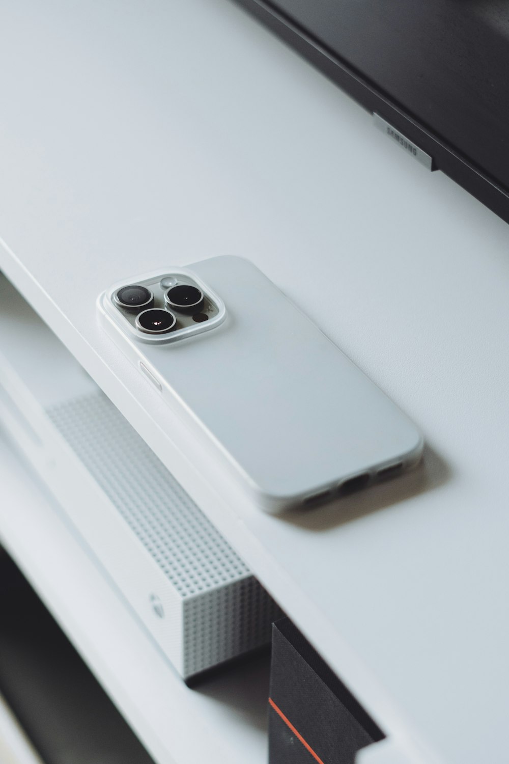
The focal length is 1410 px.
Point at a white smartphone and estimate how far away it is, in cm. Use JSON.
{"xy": [260, 383], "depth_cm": 52.8}
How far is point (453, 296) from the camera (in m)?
0.599
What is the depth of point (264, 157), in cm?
67.5
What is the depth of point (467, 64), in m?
0.613
